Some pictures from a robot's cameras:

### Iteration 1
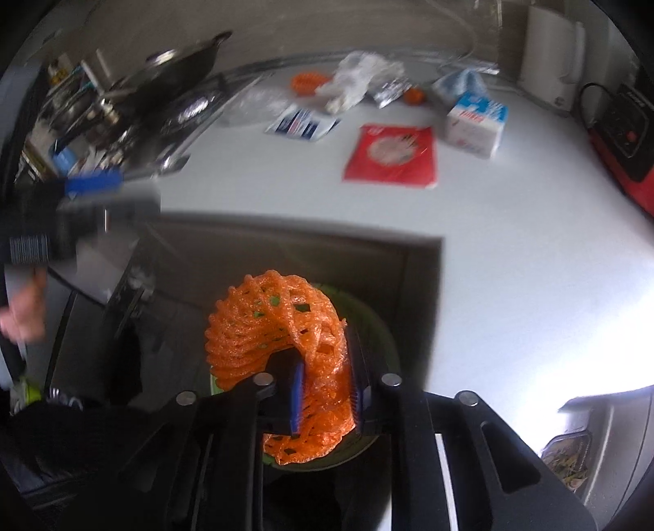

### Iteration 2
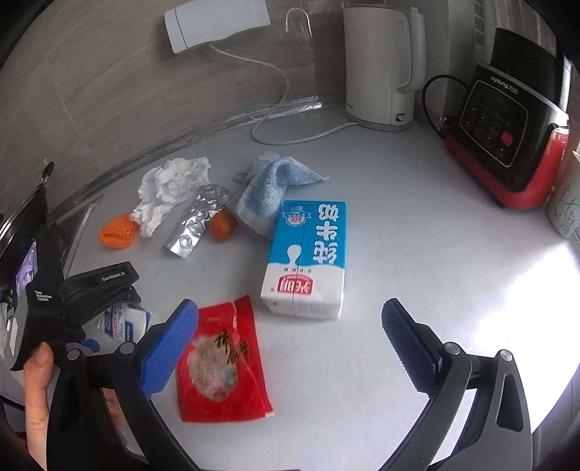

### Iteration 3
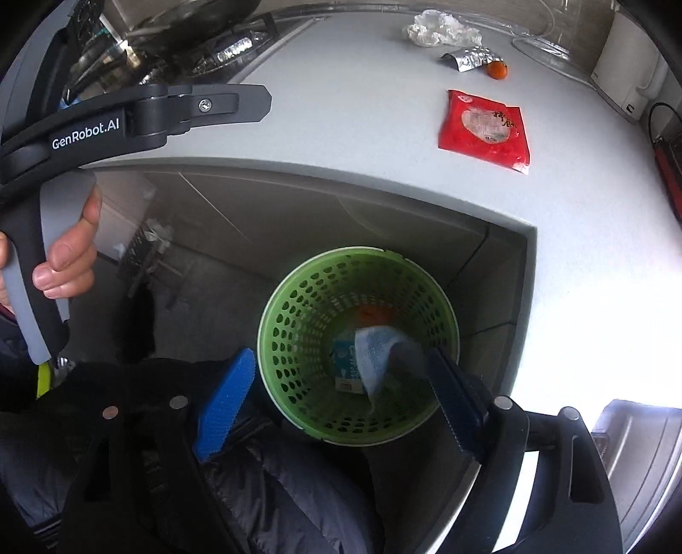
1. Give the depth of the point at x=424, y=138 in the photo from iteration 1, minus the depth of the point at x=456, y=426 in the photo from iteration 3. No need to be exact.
18 cm
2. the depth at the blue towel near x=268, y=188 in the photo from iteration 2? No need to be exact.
21 cm
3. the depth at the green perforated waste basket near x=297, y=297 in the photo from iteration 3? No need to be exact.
40 cm
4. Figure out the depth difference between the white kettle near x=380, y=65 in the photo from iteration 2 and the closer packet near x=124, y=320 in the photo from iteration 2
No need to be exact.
7 cm
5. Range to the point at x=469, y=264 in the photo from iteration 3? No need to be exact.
31 cm
